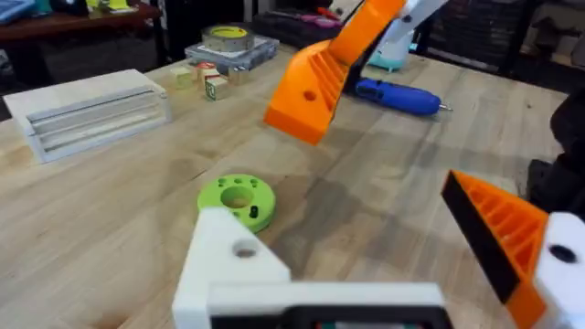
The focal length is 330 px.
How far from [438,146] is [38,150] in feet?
1.876

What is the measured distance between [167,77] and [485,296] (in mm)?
637

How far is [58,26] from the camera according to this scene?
1.195 m

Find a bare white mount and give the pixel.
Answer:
[232,265]

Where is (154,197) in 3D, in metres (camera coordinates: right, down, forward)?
(-0.161, 0.036, 0.397)

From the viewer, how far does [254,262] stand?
0.345 ft

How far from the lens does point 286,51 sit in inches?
33.32

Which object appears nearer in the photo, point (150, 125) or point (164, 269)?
point (164, 269)

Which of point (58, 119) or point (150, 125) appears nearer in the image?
point (58, 119)

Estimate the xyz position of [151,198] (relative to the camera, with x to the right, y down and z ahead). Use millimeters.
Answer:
(-164, 37, 395)

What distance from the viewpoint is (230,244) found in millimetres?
115

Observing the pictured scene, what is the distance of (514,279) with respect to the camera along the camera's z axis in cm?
11.3

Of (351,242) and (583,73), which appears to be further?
(583,73)

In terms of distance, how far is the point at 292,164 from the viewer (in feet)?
1.548

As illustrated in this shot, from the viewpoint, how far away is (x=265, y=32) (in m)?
0.864

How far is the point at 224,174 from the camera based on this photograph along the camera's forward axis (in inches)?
17.43

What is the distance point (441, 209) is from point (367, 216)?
0.326 feet

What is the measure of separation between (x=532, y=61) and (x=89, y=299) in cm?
219.3
